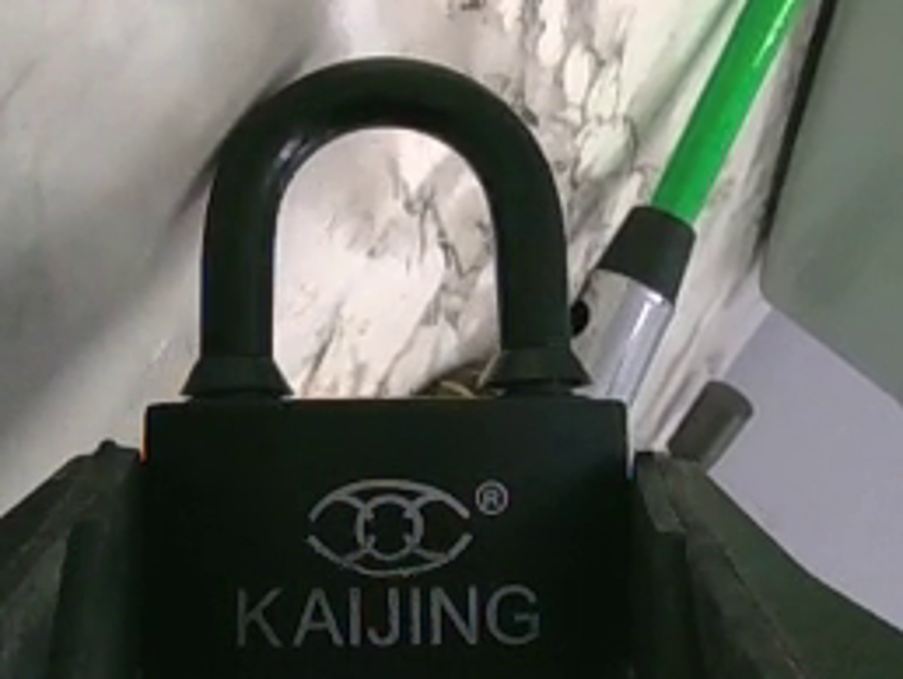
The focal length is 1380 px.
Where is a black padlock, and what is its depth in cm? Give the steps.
Location: (383, 593)
Edge pixels: (145, 465), (628, 465)
Size in pixels = 628 − 145 = 483 px
Physical size ≈ 4.9 cm
Depth = focal length × physical size / size in pixels = 1380 × 4.9 / 483 = 14.0 cm
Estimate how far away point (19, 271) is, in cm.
13.9
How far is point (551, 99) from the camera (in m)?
0.254
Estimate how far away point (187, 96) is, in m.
0.148
